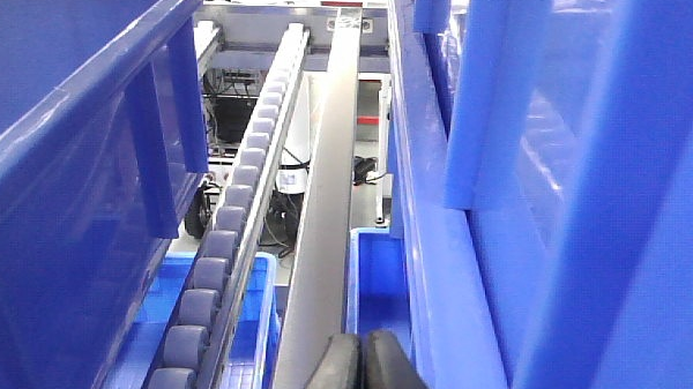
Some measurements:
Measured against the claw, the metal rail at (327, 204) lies left.
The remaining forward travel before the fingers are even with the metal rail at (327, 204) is 37.9 centimeters.
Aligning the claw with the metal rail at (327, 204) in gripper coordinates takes 2.6 centimeters to the left and 8.9 centimeters down.
